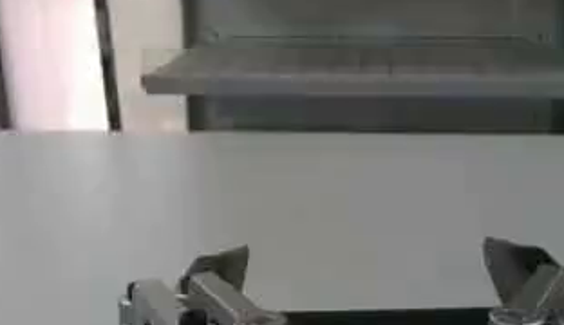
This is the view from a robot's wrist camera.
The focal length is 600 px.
Q: So how far away from us is the point at [38, 35] in this picture? (Unit: m) No need to be exact. Just the number.
A: 1.8
Q: What is the distance between the camera and the point at [154, 60]? (Unit: m) No need to be exact. Just the number.
A: 1.3
Q: Checking: how far is the point at [18, 98] from the point at [351, 20]? (Unit: m) No need to be exact. Just the number.
A: 1.1
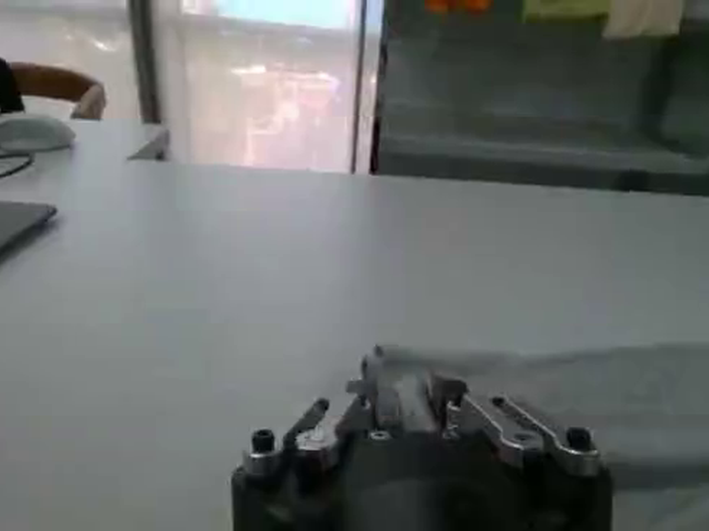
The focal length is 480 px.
Q: So how far away from us is the point at [361, 217] in this picture? (Unit: m) No need to be exact. Just the number.
A: 0.5
Q: What is the distance between the camera and the point at [454, 370]? (Unit: m) No need to be exact. Just the number.
A: 0.3
Q: Checking: how far is the point at [104, 299] from the point at [454, 370]? (Unit: m) No need to be exact. Just the number.
A: 0.2
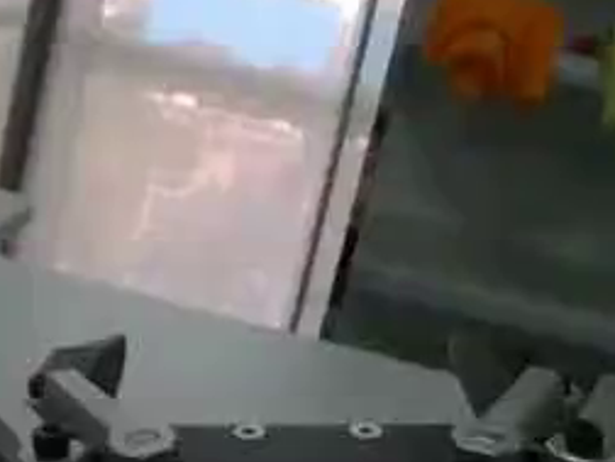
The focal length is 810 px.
Q: So how far away from us is the point at [445, 321] in this picture? (Unit: m) No need to be exact. Just the number.
A: 1.6
Q: What is the distance between the camera and the point at [115, 240]? (Unit: m) No need to be exact. Just the number.
A: 1.8
Q: Checking: how far is the point at [174, 89] from the point at [18, 336]? (Unit: m) No need to be exact. Just the number.
A: 1.3
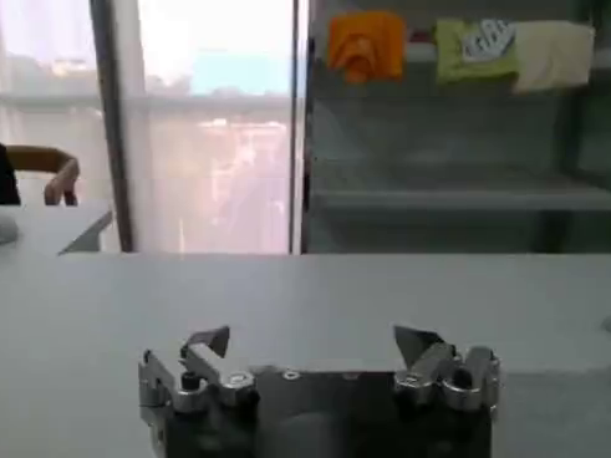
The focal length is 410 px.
Q: So how far away from us is the point at [253, 199] in this picture? (Unit: m) No need to be exact. Just the number.
A: 1.7
Q: What is the distance between the camera and the point at [543, 197]? (Unit: m) No need to be exact. Just the number.
A: 1.1
Q: Checking: how far is the point at [539, 61] from the point at [402, 218]? (Unit: m) No need to be exact. Just the number.
A: 0.6
